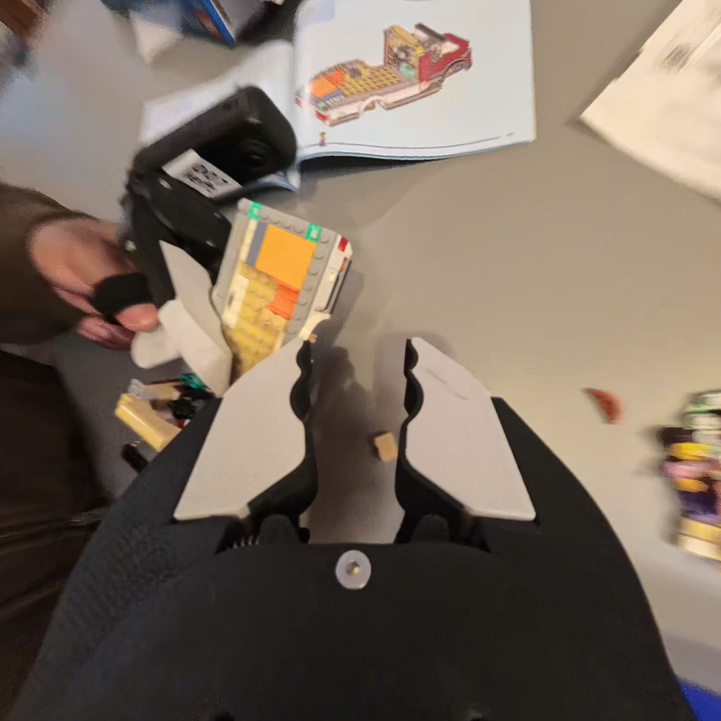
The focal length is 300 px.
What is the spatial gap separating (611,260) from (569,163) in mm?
68

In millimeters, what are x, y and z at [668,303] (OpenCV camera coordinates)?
(167, -31, 164)

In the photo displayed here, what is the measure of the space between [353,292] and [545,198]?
0.445ft

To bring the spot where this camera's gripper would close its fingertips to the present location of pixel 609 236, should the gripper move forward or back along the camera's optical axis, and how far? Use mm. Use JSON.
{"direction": "forward", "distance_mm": 32}

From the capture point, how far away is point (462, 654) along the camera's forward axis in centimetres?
4.1

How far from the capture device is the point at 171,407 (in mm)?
158

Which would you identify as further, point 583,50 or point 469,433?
point 583,50

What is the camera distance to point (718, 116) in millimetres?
159

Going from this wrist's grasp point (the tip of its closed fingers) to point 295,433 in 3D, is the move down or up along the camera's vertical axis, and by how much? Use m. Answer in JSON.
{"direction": "down", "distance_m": 0.028}

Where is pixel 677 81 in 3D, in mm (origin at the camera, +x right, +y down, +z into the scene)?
(175, -154, 167)

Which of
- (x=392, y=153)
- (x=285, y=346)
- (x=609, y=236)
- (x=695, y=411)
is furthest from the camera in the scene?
(x=392, y=153)

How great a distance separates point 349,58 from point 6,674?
44.2 centimetres

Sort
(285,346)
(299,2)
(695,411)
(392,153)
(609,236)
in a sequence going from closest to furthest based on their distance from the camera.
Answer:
(285,346) < (695,411) < (609,236) < (392,153) < (299,2)

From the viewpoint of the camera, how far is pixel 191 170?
0.648ft

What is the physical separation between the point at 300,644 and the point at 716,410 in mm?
213

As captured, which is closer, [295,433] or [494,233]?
[295,433]

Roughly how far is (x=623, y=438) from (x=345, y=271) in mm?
177

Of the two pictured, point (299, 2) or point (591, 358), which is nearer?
point (591, 358)

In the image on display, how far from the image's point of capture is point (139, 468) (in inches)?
6.31

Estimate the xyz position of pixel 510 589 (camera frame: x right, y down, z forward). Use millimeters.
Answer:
(23, 36, 47)

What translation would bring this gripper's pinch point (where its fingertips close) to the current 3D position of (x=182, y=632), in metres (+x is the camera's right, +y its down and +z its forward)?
(-0.024, 0.047, -0.101)

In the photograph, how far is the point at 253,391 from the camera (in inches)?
3.74

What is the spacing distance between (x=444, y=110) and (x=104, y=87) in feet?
1.373

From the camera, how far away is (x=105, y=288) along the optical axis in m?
0.166

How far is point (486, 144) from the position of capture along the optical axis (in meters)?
0.203

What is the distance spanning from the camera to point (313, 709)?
0.037m

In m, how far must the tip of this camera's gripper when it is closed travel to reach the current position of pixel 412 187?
0.144
